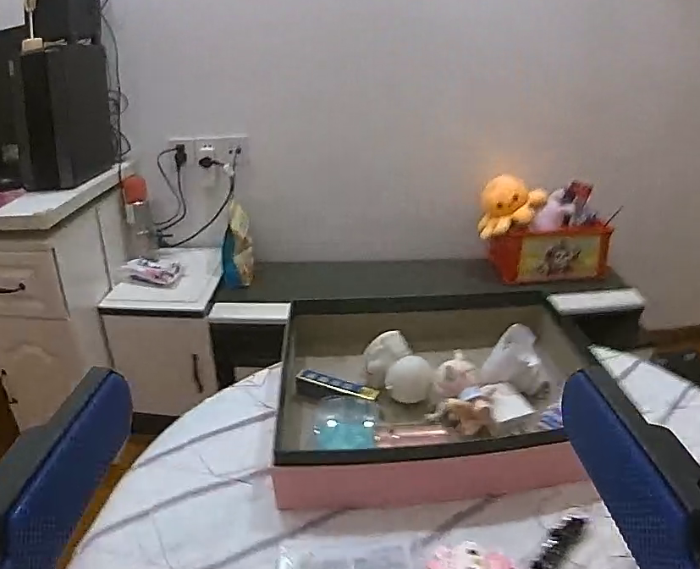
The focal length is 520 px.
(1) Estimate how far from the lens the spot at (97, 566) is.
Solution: 28 cm
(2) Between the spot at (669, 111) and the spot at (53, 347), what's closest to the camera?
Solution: the spot at (53, 347)
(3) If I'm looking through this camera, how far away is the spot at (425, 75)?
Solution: 135 cm
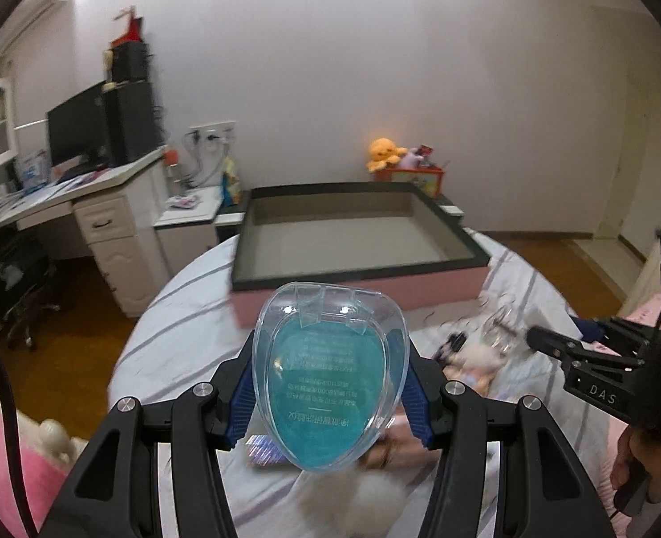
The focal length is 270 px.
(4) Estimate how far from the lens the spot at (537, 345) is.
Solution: 16 cm
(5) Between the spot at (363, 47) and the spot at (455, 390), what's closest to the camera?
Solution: the spot at (455, 390)
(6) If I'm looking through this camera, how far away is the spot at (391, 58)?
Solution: 104 cm
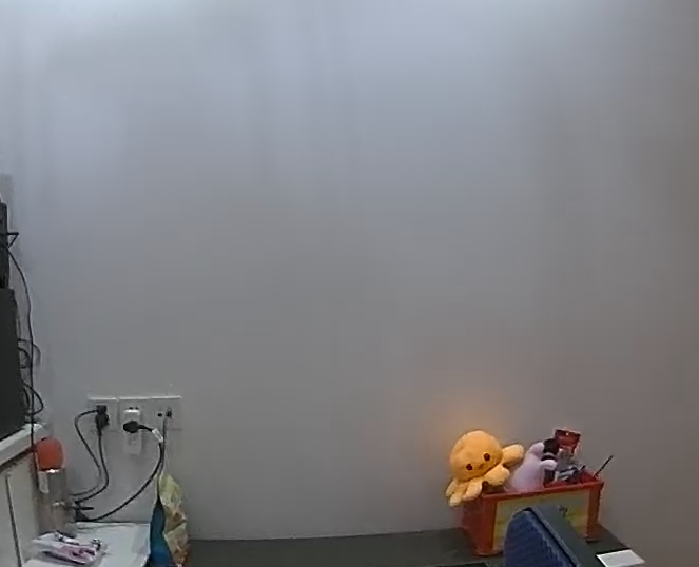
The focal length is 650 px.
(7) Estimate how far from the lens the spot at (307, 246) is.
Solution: 159 cm
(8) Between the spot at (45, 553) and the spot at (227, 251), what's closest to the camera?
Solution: the spot at (45, 553)
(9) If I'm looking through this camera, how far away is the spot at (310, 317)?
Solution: 158 cm
